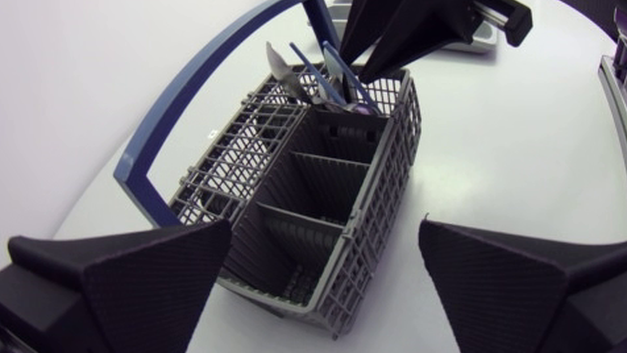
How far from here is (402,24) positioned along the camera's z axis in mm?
158

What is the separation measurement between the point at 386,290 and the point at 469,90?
0.988 ft

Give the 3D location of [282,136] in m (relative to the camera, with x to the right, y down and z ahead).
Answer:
(-0.025, -0.032, 0.236)

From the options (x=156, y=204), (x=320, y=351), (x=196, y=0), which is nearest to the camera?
(x=156, y=204)

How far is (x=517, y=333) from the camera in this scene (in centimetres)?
4.8

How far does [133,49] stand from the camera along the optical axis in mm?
554

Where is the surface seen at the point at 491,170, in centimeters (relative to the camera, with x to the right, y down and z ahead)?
(19.7, -0.3, 28.9)

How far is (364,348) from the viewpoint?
8.86 inches

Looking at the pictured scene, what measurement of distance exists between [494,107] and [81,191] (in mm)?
794

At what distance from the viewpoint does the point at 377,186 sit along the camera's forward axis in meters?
0.19

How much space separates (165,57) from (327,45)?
0.59 metres

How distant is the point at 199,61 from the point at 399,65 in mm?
121

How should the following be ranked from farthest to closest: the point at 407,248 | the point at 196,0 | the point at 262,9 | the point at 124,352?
the point at 196,0, the point at 407,248, the point at 262,9, the point at 124,352

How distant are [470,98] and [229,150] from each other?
32.3cm

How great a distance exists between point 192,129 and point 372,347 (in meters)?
0.46

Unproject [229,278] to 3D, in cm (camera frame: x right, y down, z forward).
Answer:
(-5.2, 6.5, 17.5)

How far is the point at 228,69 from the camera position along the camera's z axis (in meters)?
0.62

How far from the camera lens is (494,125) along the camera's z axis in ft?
1.06

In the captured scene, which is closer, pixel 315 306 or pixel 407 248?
pixel 315 306

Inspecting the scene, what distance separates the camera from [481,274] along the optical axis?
0.06 metres

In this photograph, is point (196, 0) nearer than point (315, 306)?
No

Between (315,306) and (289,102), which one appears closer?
(315,306)

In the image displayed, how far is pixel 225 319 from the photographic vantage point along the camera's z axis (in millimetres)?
274
